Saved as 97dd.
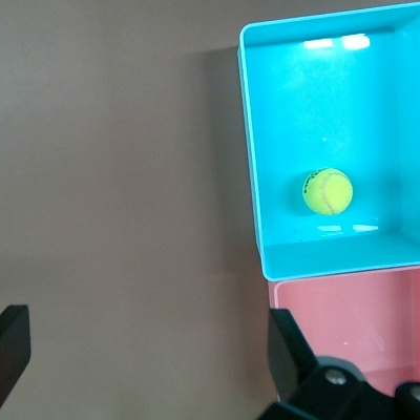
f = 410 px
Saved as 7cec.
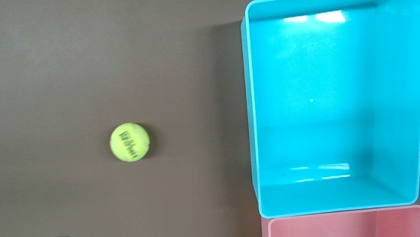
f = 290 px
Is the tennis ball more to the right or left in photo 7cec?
Left
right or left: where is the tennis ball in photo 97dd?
Right
